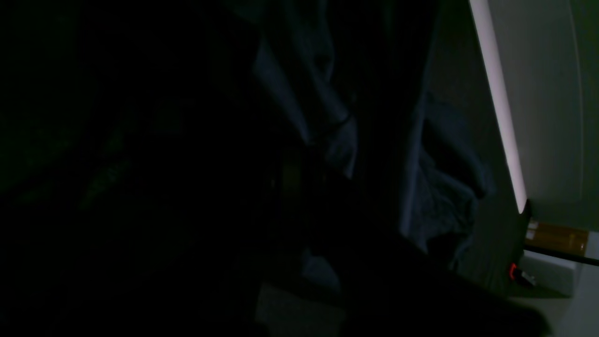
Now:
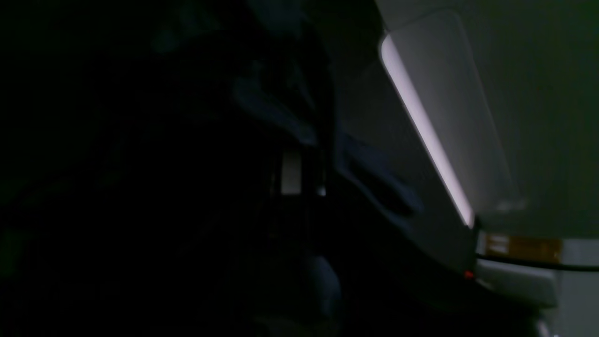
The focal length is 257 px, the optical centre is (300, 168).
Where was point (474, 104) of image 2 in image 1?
[580, 73]
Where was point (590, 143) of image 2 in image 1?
out of view
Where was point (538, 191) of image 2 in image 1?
out of view
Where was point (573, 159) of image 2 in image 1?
out of view
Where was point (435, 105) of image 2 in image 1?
[525, 71]
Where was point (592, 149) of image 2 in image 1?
out of view
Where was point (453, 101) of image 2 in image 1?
[552, 68]
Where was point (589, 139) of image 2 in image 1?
out of view
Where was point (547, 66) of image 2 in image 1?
out of view
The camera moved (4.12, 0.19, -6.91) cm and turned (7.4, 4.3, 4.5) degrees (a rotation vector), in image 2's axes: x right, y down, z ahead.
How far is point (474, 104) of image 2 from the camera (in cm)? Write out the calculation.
Same point in image 1: (580, 73)
Lens distortion: too large to triangulate
Depth by eye ≈ 47.7 cm
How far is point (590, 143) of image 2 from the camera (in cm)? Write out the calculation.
Same point in image 1: out of view, so can't triangulate
Depth by eye ≈ 43.3 cm
